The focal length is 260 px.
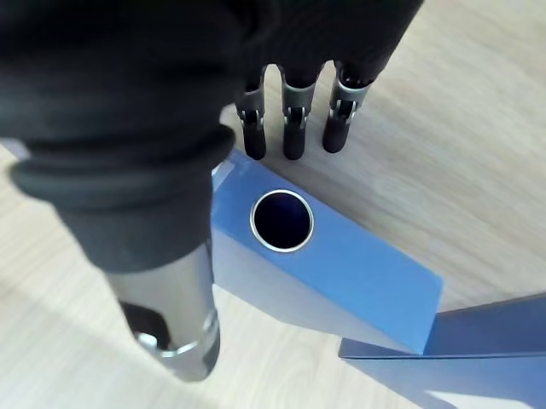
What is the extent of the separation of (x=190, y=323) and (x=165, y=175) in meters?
0.04

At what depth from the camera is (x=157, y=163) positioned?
1.62 inches

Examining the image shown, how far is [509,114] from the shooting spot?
0.09 meters

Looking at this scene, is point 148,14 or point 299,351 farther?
point 299,351

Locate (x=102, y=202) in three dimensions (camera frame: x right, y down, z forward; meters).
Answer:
(-0.026, -0.002, 0.041)

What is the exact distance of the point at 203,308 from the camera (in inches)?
2.62

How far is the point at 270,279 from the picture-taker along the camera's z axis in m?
0.12

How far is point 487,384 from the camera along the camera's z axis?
0.596 ft

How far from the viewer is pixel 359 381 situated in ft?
0.97

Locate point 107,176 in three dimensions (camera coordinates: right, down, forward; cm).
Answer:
(-2.4, -0.6, 3.9)

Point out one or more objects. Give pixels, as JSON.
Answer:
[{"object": "blue ring-hole cardboard folder", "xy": [340, 256]}]

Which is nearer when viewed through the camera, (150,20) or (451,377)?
(150,20)

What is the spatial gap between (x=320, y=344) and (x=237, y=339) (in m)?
0.10

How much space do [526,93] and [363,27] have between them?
7.8cm

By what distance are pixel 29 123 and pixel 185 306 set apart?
4.5 centimetres

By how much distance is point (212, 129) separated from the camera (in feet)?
0.15

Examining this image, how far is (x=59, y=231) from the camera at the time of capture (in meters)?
0.26

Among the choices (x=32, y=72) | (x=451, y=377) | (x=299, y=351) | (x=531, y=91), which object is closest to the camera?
(x=32, y=72)
